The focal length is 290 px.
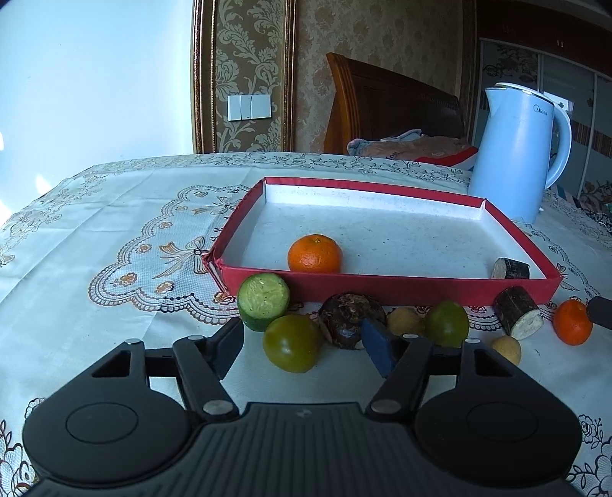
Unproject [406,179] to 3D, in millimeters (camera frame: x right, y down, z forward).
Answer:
(192, -138, 495)

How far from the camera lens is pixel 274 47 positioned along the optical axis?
0.837 m

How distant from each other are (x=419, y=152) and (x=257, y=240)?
1181 millimetres

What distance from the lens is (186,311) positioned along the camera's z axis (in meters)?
0.199

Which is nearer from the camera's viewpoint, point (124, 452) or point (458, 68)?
point (124, 452)

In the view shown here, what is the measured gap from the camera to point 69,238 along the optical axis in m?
0.278

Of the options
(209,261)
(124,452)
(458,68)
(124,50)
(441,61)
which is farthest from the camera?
(458,68)

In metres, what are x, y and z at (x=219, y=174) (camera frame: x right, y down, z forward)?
(-0.144, -0.138, 0.471)

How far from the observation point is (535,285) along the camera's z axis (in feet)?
0.626

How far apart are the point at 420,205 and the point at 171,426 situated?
1.223ft

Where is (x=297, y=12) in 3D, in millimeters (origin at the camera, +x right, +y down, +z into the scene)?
(-21, -940, 819)

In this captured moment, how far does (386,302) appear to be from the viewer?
0.209 meters

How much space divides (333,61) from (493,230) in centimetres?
110.3

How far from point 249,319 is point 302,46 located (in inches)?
47.08

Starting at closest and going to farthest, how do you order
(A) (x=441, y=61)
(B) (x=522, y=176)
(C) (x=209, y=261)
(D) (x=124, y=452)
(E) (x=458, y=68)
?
(D) (x=124, y=452), (C) (x=209, y=261), (B) (x=522, y=176), (A) (x=441, y=61), (E) (x=458, y=68)

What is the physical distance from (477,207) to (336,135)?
0.973m

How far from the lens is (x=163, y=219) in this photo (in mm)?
326

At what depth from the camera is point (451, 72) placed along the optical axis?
77.03 inches

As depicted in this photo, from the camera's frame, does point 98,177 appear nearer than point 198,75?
Yes

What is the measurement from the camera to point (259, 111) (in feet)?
3.029

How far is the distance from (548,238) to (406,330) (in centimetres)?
38.6

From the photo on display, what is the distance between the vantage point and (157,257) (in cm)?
25.5
